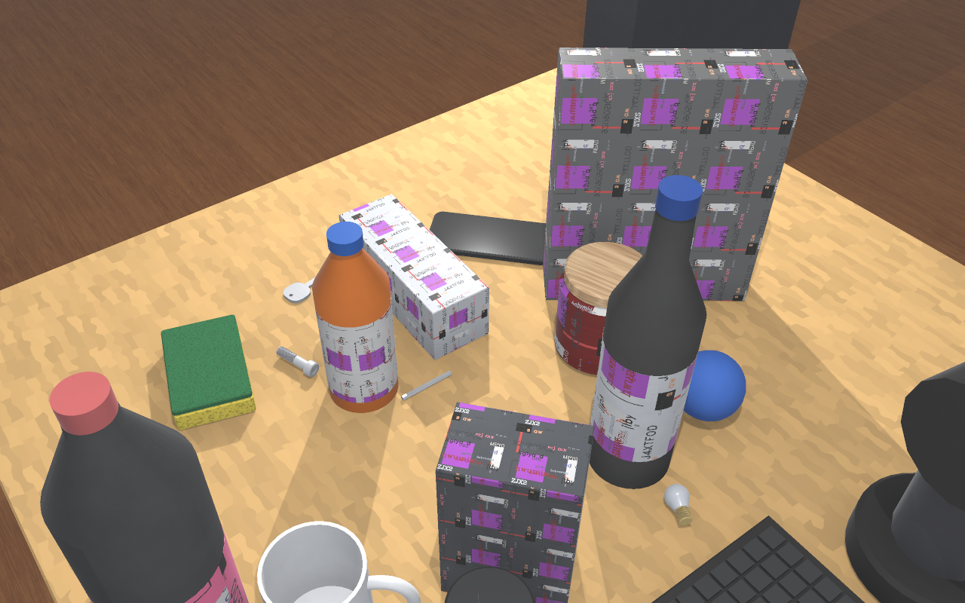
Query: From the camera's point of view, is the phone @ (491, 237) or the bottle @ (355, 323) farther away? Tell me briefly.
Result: The phone is further.
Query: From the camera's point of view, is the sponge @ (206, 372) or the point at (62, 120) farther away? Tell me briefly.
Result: The point at (62, 120) is further.
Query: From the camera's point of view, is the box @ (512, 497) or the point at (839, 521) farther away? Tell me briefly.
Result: The point at (839, 521) is further.
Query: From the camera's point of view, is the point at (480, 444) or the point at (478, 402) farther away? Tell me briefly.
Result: The point at (478, 402) is further.
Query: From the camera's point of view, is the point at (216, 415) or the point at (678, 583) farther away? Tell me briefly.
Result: The point at (216, 415) is further.
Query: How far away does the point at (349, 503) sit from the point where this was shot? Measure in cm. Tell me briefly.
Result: It's roughly 78.2 cm from the lens.
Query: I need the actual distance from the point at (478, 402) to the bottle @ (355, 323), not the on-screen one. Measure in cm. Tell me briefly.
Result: Approximately 16.1 cm.
